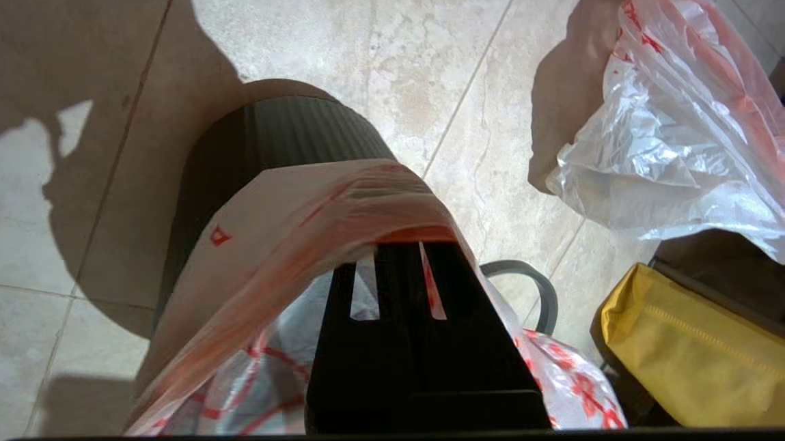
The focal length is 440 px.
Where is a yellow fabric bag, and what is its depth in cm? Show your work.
Pixel: (701, 356)
Endpoints: (668, 412), (724, 309)
Size in the image = √((724 - 668)² + (412 - 309)²) = 117 px
Real size ≈ 18.1 cm
Distance from the camera = focal length × real size / size in the image = 440 × 18.1 / 117 = 68.1 cm
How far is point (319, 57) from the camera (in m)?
0.42
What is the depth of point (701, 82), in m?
0.41
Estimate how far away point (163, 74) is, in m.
0.38
